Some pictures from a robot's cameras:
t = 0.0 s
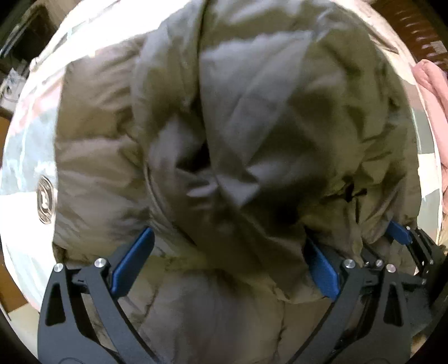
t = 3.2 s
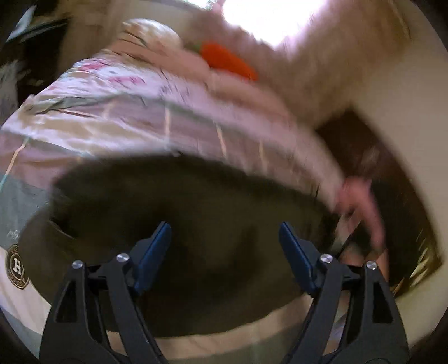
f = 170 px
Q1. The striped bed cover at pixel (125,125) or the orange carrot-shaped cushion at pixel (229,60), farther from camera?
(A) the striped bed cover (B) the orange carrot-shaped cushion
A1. B

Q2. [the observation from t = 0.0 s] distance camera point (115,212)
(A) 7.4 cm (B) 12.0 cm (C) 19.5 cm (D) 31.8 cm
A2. B

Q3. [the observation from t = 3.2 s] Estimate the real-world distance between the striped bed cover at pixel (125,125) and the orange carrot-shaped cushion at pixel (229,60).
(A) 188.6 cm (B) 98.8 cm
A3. B

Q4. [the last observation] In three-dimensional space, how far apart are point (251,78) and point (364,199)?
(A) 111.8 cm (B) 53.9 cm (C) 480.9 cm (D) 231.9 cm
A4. A

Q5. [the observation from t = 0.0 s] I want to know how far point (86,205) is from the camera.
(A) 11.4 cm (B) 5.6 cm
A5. A

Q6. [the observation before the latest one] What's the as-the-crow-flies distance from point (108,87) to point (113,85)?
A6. 0.5 cm

